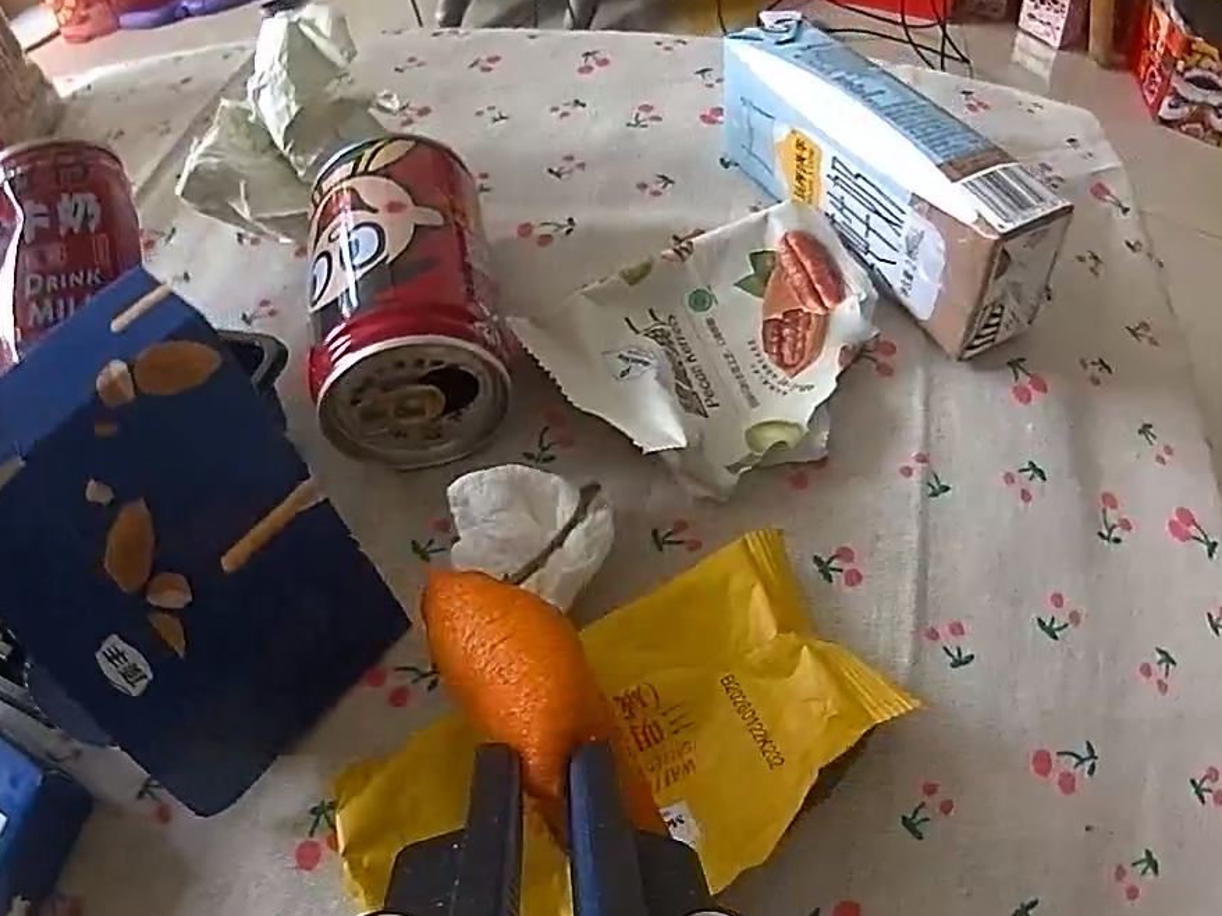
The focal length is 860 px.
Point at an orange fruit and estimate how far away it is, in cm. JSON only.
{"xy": [505, 649], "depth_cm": 14.2}
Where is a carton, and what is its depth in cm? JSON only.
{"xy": [954, 227], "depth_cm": 18.9}
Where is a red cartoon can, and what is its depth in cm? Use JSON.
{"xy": [404, 322], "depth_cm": 19.0}
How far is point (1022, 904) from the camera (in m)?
0.155
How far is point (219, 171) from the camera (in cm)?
25.4
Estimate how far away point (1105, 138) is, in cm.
28.1
